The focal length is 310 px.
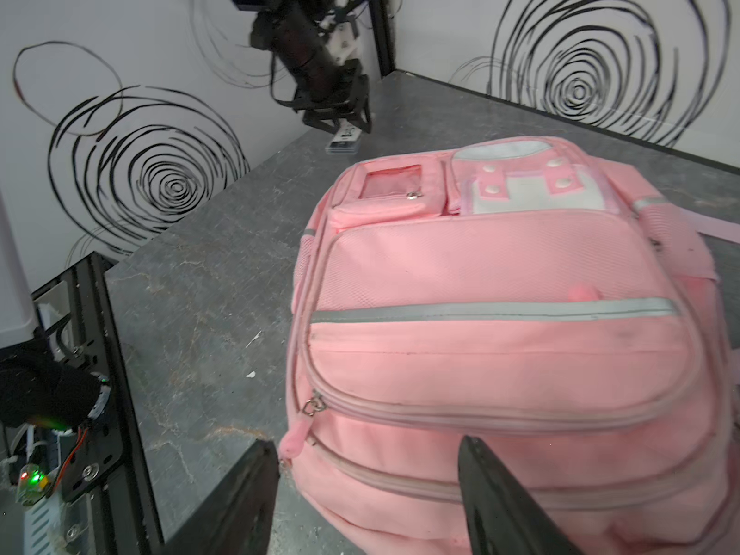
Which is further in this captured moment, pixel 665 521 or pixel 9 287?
pixel 9 287

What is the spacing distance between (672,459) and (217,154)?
730 mm

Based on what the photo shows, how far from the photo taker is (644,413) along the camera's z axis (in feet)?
0.48

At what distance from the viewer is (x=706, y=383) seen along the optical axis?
0.17 metres

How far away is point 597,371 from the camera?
15.9 cm

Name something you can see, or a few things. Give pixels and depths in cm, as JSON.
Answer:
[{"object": "student bag", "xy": [485, 346], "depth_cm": 17.6}, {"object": "bench", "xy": [200, 297], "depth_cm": 45.5}]

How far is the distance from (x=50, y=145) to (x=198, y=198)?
223mm

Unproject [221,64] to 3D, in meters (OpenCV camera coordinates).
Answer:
(-0.270, -0.362, 0.557)

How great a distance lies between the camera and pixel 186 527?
6.1cm

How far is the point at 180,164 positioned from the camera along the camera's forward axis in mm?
593

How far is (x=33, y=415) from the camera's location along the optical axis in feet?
1.04

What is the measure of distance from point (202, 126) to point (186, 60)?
101 mm

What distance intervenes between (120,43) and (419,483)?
0.67 meters

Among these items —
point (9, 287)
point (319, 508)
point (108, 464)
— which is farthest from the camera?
point (108, 464)

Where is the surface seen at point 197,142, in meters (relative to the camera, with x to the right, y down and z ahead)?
(-0.334, -0.244, 0.593)

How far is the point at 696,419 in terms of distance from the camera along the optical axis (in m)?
0.16

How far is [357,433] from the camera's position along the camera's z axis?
18.0 cm

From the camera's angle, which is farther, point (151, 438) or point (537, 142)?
point (151, 438)
